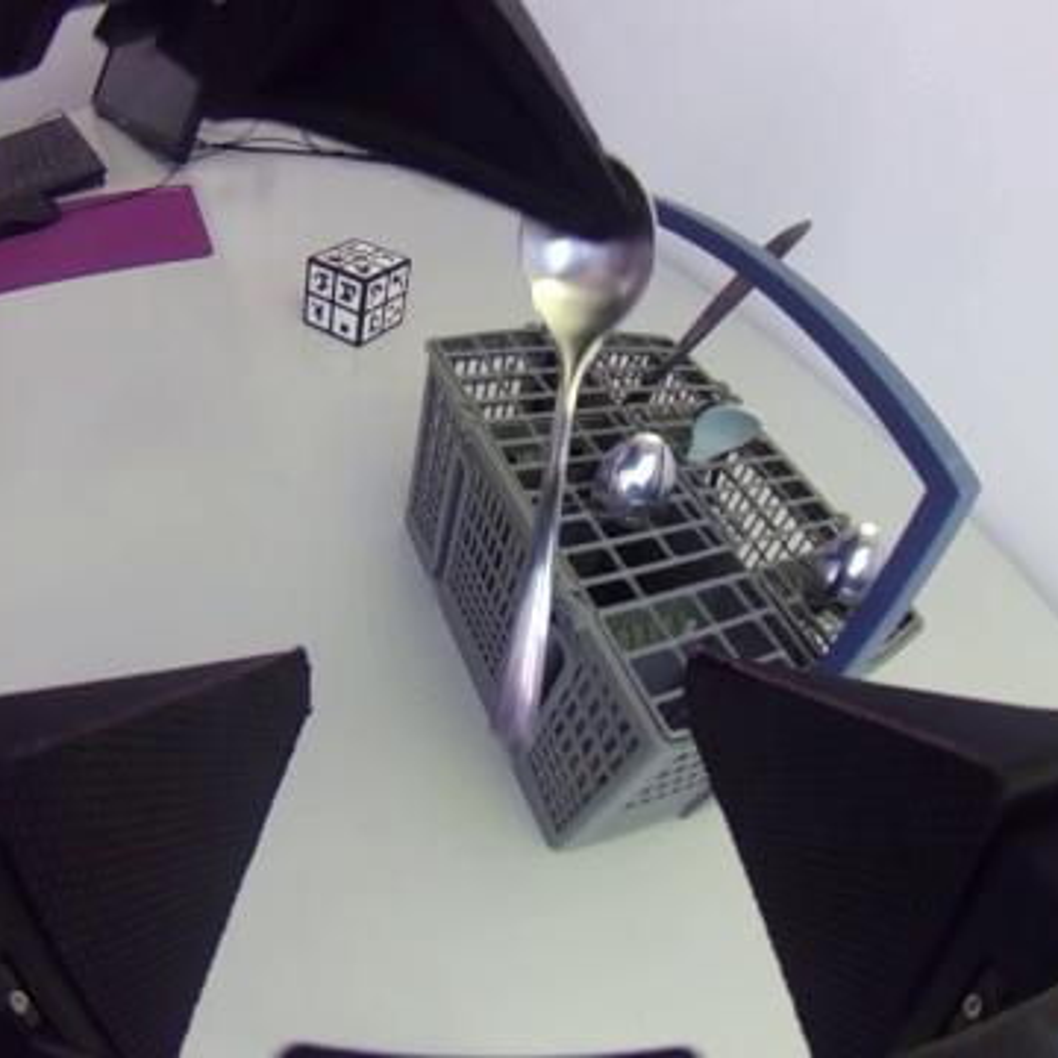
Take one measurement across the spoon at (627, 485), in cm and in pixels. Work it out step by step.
True size ≈ 3.3 cm
Endpoints: (606, 512), (664, 441)
Apparent size = √((664 - 606)² + (512 - 441)²) = 92 px
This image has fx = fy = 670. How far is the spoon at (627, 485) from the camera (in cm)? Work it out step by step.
Depth = focal length · true size / apparent size = 670 · 3.3 / 92 = 24.0 cm
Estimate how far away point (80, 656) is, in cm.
27.1
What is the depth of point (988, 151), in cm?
44.0
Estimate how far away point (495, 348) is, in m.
0.311
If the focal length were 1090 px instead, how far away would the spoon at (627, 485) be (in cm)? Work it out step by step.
Depth = focal length · true size / apparent size = 1090 · 3.3 / 92 = 39.1 cm
